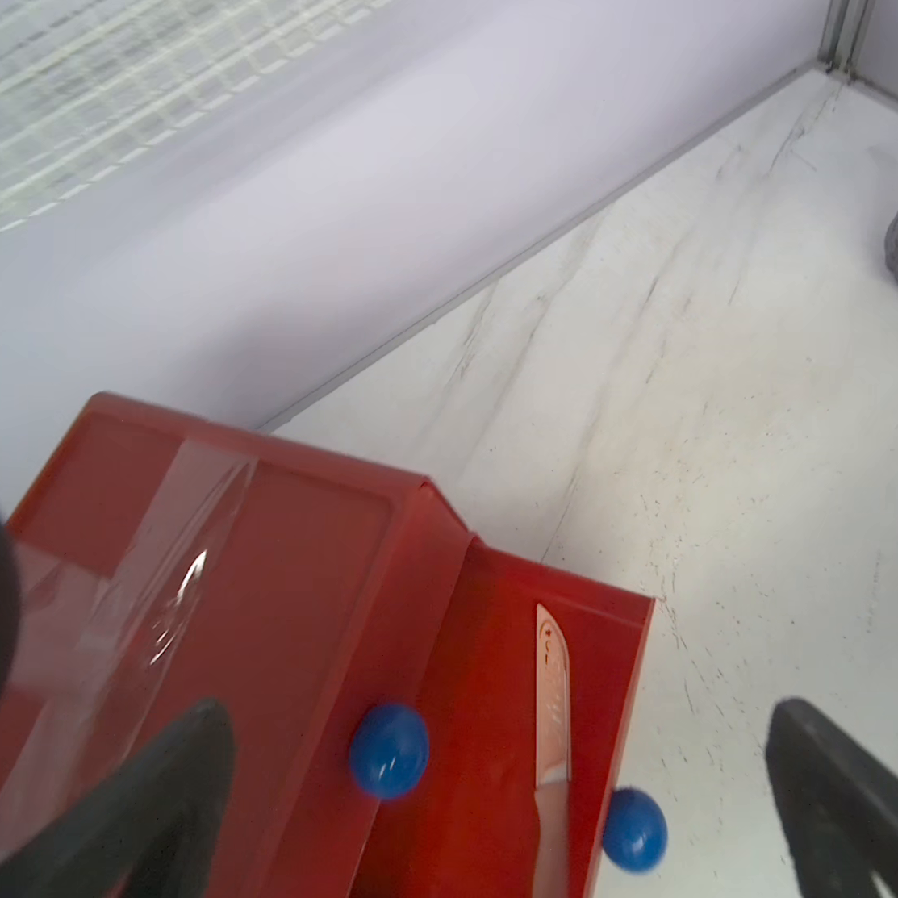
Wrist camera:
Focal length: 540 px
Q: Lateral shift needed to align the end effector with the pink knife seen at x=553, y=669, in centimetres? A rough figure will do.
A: Approximately 2 centimetres right.
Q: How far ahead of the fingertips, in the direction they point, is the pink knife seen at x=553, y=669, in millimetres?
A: 119 millimetres or so.
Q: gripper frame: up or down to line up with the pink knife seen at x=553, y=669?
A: You'd move down.
